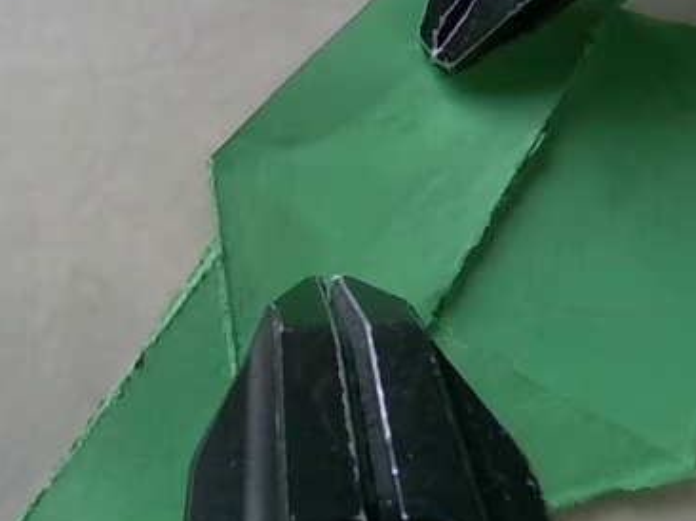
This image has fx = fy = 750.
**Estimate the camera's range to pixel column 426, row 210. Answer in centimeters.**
Around 11 cm.

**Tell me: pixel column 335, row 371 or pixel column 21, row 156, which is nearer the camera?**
Pixel column 335, row 371.

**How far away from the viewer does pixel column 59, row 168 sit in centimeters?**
Around 11 cm.

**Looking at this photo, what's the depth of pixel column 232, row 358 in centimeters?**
Around 10 cm.

